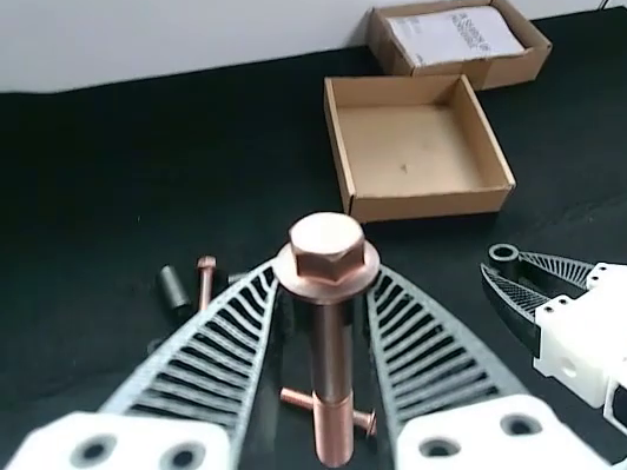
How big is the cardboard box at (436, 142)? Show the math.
Real size ≈ 16.4 cm
Opposite edges: (332, 151), (495, 138)
Size in the image = √((495 − 332)² + (151 − 138)²) = 164 px
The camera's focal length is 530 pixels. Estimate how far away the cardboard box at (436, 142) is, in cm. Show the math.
Distance from the camera = focal length × real size / size in the image = 530 × 16.4 / 164 = 53.0 cm
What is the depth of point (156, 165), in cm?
47.9
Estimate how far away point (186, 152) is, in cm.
49.4
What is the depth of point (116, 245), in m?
0.422
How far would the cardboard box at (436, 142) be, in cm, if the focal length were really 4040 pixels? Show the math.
Distance from the camera = focal length × real size / size in the image = 4040 × 16.4 / 164 = 404.0 cm
